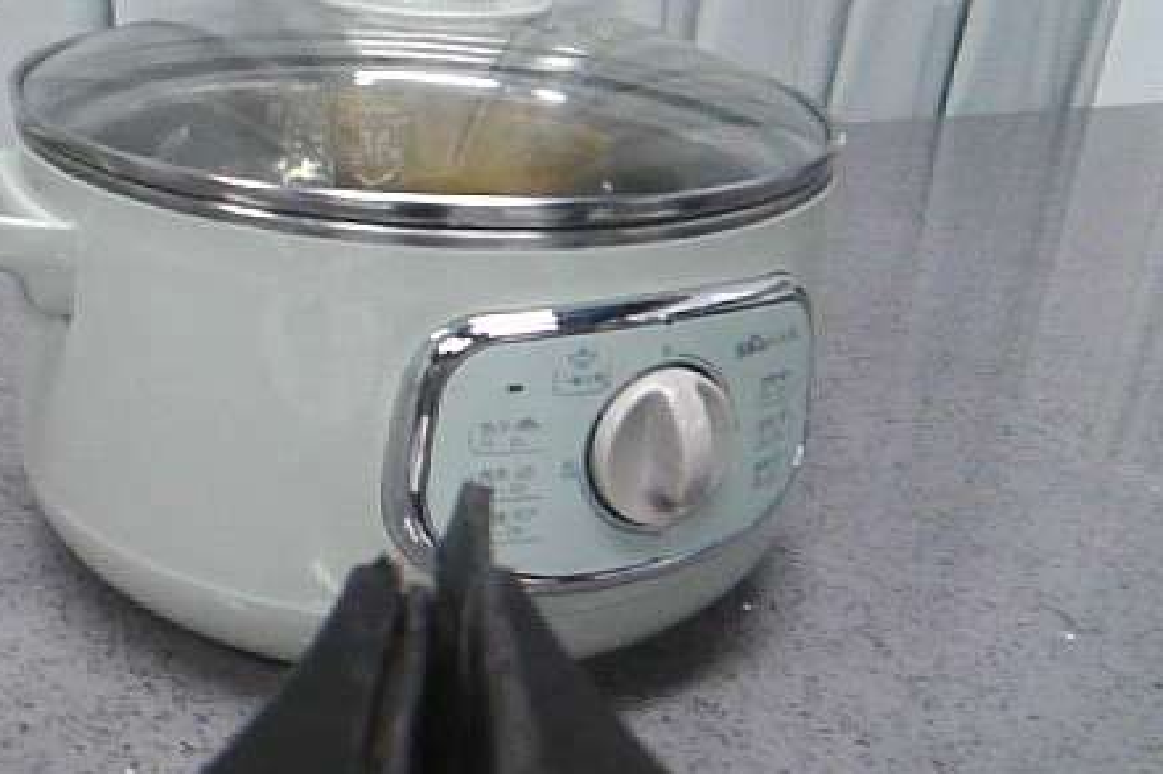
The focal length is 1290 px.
Estimate the knob located at (662, 439)'s real width, not how big it looks in the image. No need to be exact. Don't use digits.
Four centimetres.
